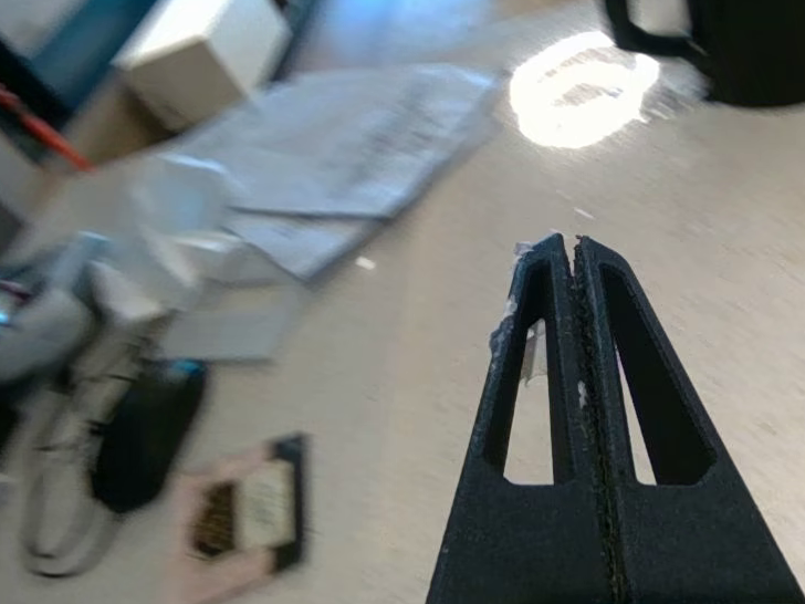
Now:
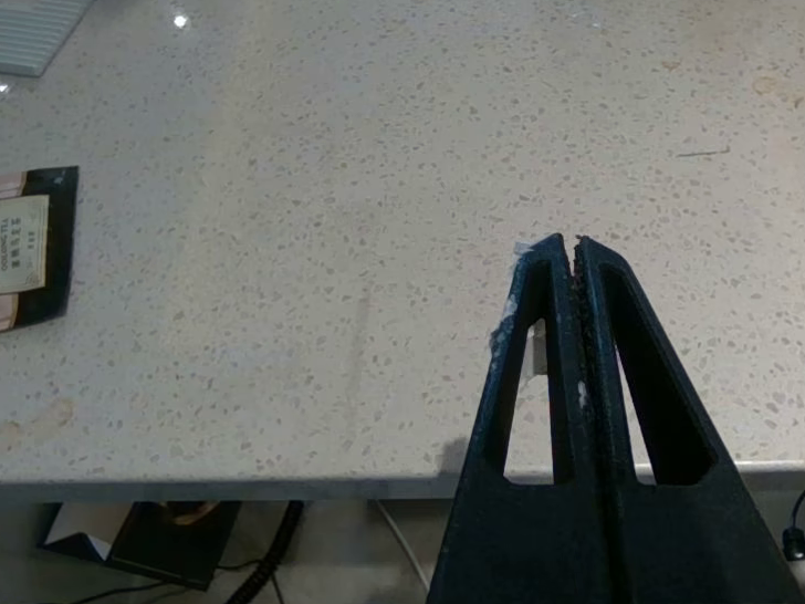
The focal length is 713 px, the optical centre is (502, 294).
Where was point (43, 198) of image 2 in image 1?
[286, 463]
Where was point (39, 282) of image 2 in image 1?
[286, 536]
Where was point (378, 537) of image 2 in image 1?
out of view
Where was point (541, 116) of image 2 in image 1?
[678, 325]
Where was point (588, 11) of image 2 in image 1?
[705, 223]
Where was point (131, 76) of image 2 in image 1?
[339, 350]
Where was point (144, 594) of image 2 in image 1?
out of view
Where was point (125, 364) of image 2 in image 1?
[356, 601]
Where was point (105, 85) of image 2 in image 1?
[321, 360]
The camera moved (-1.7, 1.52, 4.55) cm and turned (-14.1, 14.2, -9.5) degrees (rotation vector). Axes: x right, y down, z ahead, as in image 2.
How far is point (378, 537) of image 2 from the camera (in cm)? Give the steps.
Same point in image 1: out of view, so can't triangulate
Estimated depth ≈ 114.8 cm
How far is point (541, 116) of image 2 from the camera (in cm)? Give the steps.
Same point in image 1: (678, 325)
Lens distortion: small
Without the rotation = (678, 325) rotated by (14.1, -14.2, 9.5) degrees = (506, 163)
Parallax in y = 163 − 116 = 47 px
Pixels from centre = 163 − 294 = -131 px
Depth = (focal length × move down − pixels from centre × move ahead) ÷ parallax = (713 × 1.52 − (-131) × 4.55) ÷ 47 = (1083.76 − (-596.05)) ÷ 47 = 1679.81 ÷ 47 = 35.7 cm
